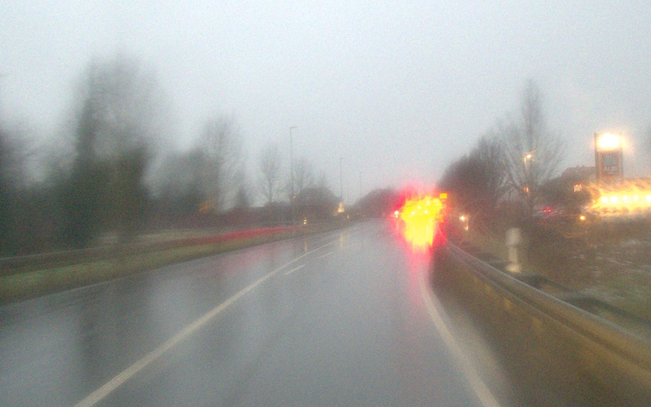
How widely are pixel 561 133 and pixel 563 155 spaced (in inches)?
31.2

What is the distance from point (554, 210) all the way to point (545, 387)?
102 inches

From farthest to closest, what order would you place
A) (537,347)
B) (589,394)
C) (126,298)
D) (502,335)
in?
(126,298) → (502,335) → (537,347) → (589,394)

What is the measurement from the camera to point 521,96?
81.2ft

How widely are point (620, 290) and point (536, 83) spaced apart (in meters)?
10.1

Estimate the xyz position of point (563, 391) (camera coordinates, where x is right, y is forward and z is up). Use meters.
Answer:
(2.18, 6.14, -1.64)

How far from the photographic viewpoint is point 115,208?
2657 cm

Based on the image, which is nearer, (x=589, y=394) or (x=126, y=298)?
(x=589, y=394)

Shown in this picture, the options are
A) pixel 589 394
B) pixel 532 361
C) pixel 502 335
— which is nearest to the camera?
pixel 589 394

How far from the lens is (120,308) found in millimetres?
26406

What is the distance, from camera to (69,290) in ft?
48.2

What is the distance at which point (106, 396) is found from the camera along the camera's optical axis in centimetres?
575

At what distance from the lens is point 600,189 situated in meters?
73.2

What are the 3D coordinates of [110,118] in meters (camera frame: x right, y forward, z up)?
(-8.33, 26.86, 3.14)

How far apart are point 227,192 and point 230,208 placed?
1.07 meters

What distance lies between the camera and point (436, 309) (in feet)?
34.4

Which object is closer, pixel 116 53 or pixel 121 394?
pixel 121 394

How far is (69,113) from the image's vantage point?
25.6 meters

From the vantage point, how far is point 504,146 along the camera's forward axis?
24366mm

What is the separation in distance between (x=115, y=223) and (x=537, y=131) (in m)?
16.1

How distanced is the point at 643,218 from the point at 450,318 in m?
53.2

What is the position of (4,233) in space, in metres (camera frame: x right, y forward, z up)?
(-25.38, 55.04, -2.30)
